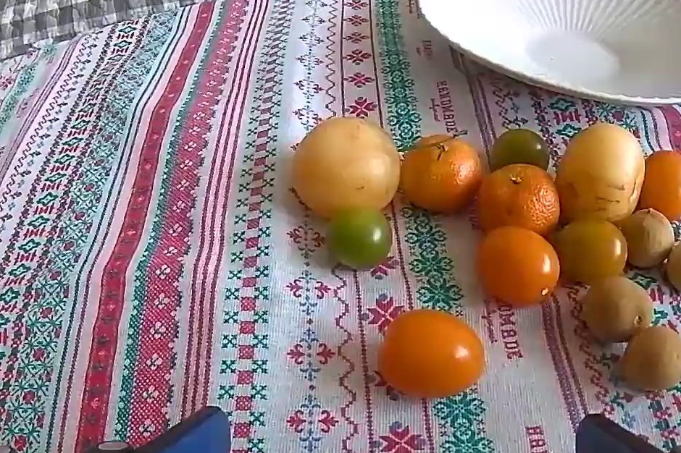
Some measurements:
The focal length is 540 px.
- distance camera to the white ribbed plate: 35 cm
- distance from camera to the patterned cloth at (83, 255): 24 cm
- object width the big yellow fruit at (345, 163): 5 cm
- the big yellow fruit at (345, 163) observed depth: 23 cm
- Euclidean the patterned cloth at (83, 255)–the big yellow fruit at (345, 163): 14 cm
